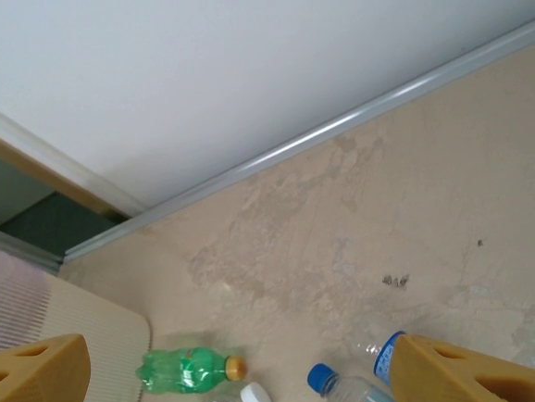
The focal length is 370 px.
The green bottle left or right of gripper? left
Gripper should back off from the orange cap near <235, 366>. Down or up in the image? up
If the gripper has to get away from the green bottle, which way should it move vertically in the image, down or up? up
